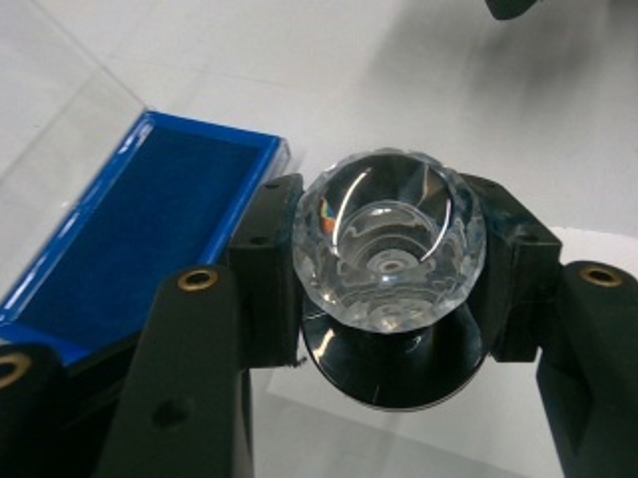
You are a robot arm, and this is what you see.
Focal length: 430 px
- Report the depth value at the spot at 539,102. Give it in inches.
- The spot at 539,102 sits about 8.9 inches away.
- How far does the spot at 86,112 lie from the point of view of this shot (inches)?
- It's roughly 11.0 inches from the lens.
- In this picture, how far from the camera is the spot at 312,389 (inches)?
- Approximately 6.9 inches.
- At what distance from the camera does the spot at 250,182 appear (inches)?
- Somewhere near 8.3 inches.
